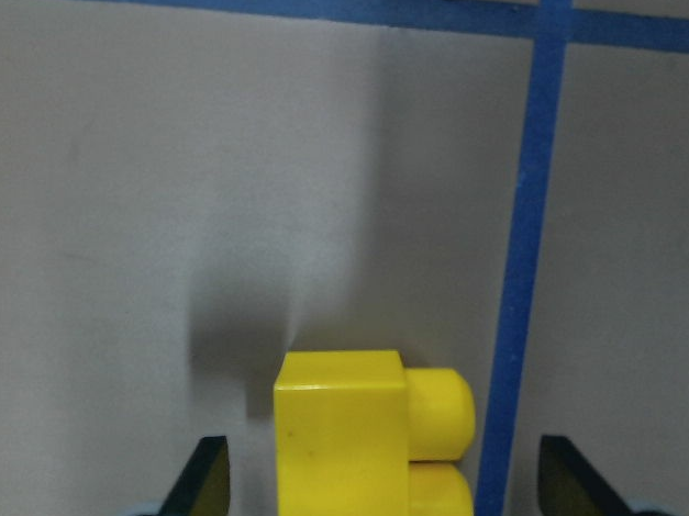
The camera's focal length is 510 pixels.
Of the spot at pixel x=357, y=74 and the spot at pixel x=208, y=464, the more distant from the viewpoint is the spot at pixel x=357, y=74.
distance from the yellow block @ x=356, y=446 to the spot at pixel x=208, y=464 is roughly 40 millimetres
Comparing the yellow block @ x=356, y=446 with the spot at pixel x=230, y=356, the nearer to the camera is the yellow block @ x=356, y=446.
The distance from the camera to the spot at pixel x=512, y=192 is 161 millimetres.
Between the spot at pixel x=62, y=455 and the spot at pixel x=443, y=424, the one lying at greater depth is the spot at pixel x=62, y=455.
